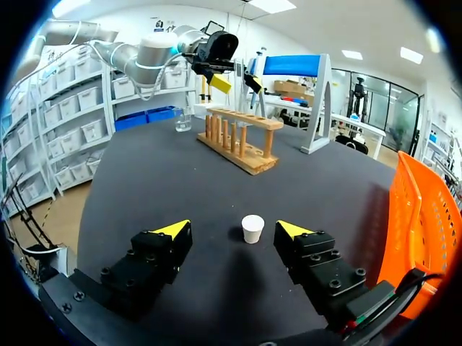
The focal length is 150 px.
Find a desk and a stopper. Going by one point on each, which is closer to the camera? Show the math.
Desk: at (180, 166), depth: about 28.1 cm
Stopper: at (253, 228), depth: about 13.0 cm
Compare the depths: 13.0 < 28.1
Closer to the camera: stopper
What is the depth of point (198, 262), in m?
0.120
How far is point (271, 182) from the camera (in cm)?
23.9
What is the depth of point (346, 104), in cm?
412.2
